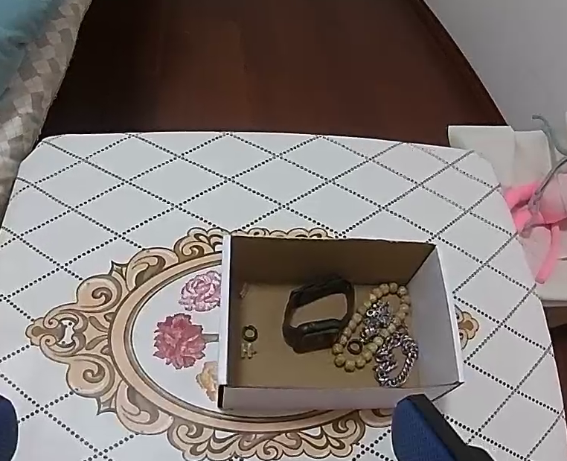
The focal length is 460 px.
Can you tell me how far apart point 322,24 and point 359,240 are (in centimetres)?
135.4

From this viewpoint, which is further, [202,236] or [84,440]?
[202,236]

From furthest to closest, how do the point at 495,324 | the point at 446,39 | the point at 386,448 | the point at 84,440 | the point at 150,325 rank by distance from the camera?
the point at 446,39, the point at 495,324, the point at 150,325, the point at 386,448, the point at 84,440

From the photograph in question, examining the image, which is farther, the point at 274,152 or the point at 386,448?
the point at 274,152

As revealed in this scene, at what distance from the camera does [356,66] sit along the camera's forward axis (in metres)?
1.377

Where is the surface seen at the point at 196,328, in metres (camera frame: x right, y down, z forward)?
(-0.073, 0.083, 0.376)

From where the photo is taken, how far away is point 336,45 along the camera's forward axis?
1433 mm

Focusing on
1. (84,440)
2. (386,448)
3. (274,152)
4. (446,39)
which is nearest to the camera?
(84,440)

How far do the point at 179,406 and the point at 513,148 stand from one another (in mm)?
898

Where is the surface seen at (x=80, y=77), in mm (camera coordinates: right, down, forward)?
(-582, -469, 1207)

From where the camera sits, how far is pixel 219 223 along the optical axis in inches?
17.29

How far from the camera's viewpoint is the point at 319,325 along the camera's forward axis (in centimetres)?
35.4

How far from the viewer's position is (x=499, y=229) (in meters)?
0.486

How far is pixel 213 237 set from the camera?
429 mm

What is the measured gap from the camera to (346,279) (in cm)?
40.6

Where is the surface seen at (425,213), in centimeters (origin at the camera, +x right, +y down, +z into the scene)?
(15.6, -2.0, 48.2)

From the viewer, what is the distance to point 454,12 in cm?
138.4

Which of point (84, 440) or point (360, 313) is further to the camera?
point (360, 313)

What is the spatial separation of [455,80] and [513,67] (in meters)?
0.320

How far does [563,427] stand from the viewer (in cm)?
36.2

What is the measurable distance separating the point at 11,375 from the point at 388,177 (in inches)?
16.92

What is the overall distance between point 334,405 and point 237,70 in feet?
3.747

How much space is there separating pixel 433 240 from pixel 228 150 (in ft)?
0.788
